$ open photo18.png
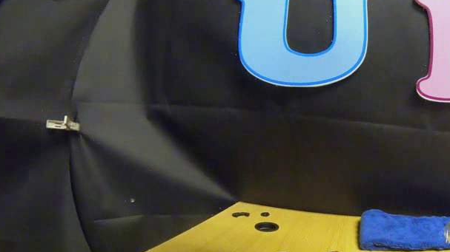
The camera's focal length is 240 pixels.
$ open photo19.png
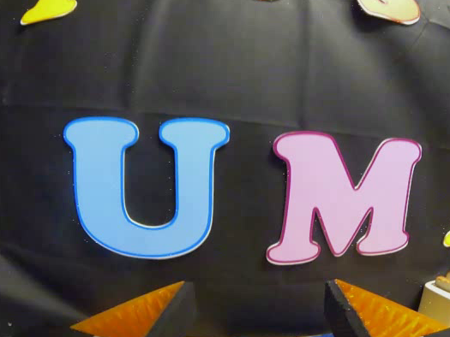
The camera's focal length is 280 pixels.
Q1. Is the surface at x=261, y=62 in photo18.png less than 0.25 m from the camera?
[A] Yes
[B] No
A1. [B]

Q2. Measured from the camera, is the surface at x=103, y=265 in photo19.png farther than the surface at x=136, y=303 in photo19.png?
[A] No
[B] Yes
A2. [B]

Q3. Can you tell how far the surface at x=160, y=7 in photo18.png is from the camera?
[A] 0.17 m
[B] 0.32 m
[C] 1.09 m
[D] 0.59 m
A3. [D]

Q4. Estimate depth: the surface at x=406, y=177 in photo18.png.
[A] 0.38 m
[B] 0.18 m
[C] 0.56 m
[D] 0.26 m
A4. [A]

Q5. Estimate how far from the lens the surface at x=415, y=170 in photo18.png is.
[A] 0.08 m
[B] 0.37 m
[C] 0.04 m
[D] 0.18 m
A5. [B]

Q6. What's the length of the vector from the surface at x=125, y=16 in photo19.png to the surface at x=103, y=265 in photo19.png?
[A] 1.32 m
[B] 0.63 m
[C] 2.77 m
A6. [B]

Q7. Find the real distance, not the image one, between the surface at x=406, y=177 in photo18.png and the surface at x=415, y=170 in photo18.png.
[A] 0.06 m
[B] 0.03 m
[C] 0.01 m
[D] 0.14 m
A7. [B]

